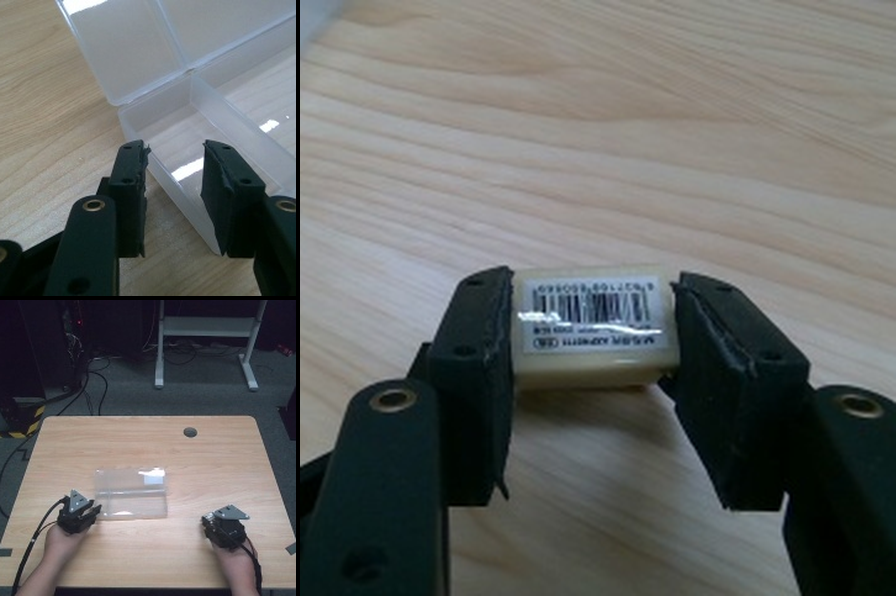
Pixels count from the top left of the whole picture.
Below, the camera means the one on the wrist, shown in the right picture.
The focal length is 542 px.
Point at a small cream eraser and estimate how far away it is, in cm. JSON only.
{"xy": [594, 328], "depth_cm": 9.4}
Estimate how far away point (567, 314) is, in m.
0.095
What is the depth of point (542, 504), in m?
0.105
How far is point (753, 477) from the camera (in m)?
0.074
